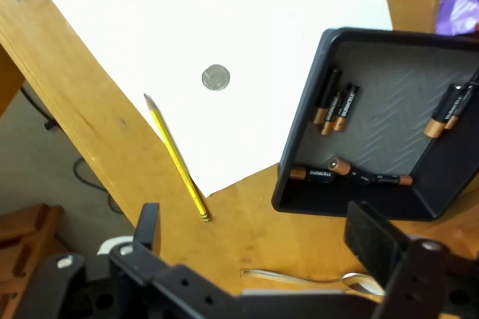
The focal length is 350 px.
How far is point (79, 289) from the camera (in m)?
0.100
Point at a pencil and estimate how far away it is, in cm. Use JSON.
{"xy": [179, 159], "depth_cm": 35.7}
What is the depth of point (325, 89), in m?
0.298
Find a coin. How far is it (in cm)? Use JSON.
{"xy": [216, 78], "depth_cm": 30.3}
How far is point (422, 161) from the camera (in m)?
0.349
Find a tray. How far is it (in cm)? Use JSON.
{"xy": [311, 198], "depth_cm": 34.8}
